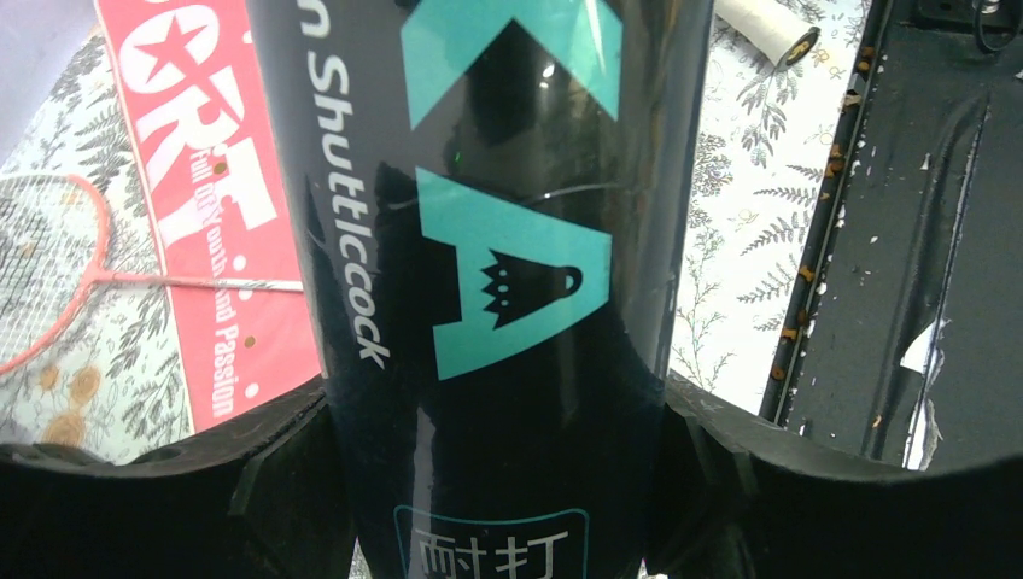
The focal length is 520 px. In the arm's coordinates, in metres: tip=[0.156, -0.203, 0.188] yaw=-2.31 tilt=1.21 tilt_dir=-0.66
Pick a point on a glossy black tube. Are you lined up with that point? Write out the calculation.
Glossy black tube: at (484, 121)
Spot straight below the gripper: (506, 360)
Gap right in the picture ≈ 0.021 m (measured parallel to the ground, though from here the point appears left of the landing spot)
Gap up in the picture ≈ 0.005 m
Picture right, in the arm's axes = (cos(yaw), sin(yaw)) = (cos(-2.31), sin(-2.31)) = (-0.674, -0.739)
Picture up, in the arm's axes = (-sin(yaw), cos(yaw)) = (0.739, -0.674)
Move = gap right × picture right + gap up × picture up = 0.021 × (-0.674, -0.739) + 0.005 × (0.739, -0.674) = (-0.010, -0.019) m
Goal = tip + move = (0.156, -0.203) + (-0.010, -0.019) = (0.146, -0.222) m
Length of the move = √((-0.010)² + (-0.019)²) = 0.021 m
Lined up (within 0.02 m)? 0.021 ≥ 0.02, so no
